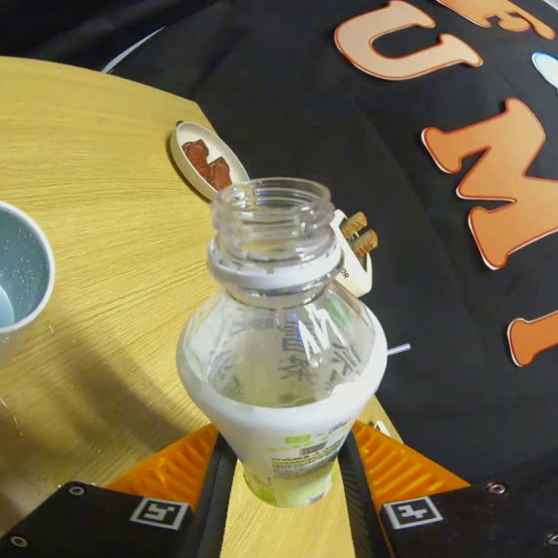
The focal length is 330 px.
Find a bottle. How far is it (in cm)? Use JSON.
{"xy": [282, 343], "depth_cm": 7.9}
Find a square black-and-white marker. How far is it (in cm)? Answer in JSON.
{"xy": [415, 512], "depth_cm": 6.3}
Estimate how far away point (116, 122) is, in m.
0.372
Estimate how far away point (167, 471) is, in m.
0.094
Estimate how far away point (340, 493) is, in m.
0.416
